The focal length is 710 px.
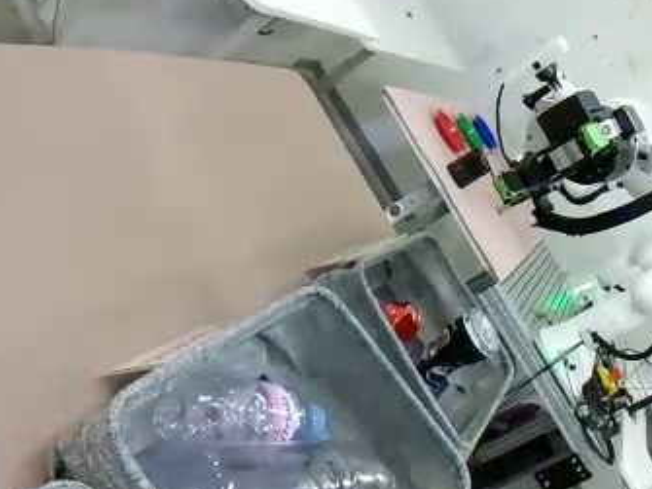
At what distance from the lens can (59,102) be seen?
0.596m

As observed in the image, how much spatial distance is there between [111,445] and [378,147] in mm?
2328

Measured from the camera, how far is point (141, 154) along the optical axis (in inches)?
25.75

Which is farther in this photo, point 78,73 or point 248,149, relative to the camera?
point 248,149

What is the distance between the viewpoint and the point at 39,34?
2.117 m

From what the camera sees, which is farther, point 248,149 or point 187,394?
point 248,149

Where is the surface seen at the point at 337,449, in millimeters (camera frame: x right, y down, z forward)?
(7, 170, 576)

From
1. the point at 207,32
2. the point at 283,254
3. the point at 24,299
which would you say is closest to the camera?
the point at 24,299

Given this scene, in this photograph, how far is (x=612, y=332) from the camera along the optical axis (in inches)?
72.38

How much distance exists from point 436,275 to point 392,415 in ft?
1.146

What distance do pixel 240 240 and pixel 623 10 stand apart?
101.34 inches

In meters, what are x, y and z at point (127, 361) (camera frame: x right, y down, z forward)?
(-0.148, 0.082, 0.505)

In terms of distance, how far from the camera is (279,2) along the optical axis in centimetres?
130.3

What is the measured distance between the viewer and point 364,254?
75.7cm

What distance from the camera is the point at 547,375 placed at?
1792 mm

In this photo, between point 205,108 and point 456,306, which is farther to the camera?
point 456,306

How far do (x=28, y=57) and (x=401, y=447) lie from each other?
0.484 m

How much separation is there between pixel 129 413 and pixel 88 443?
0.029 m

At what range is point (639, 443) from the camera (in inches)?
73.83

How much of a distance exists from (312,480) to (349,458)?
0.054m

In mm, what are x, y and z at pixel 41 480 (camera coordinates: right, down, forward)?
(-177, 135, 391)

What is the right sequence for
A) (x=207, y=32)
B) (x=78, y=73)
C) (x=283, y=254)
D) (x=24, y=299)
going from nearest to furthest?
(x=24, y=299), (x=78, y=73), (x=283, y=254), (x=207, y=32)

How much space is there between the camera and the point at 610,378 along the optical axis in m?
1.968
